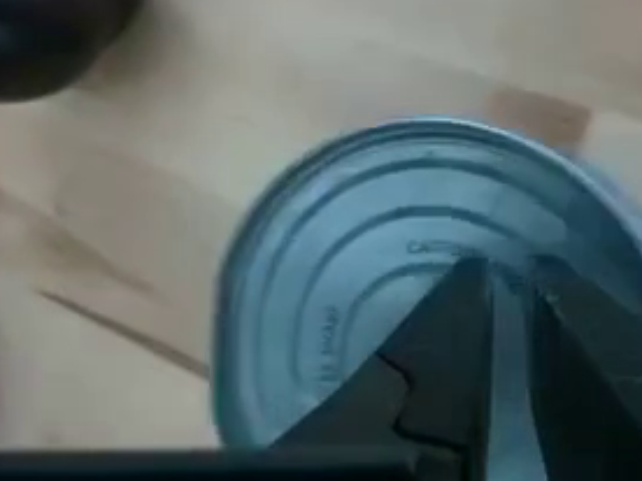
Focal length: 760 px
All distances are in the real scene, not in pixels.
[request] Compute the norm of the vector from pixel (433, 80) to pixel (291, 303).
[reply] Approx. 5.6 cm
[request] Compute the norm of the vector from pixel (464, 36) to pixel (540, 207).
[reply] Approx. 4.9 cm
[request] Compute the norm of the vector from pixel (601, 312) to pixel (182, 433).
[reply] Approx. 13.5 cm
